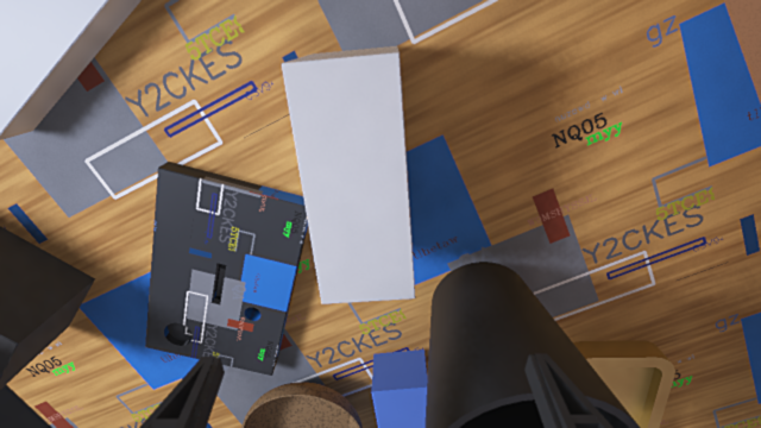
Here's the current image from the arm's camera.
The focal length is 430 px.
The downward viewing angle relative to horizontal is 67°.
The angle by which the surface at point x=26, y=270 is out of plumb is 0°.
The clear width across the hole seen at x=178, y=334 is 0.017 m.
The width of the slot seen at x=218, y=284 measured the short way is 0.005 m.
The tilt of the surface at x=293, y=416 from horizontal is 0°.
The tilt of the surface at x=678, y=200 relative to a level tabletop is 0°.
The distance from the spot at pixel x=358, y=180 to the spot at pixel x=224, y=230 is 0.106 m.
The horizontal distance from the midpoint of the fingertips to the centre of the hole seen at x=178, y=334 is 0.146 m.
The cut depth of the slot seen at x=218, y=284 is 0.008 m.
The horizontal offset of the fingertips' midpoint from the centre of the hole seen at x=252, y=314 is 0.097 m.
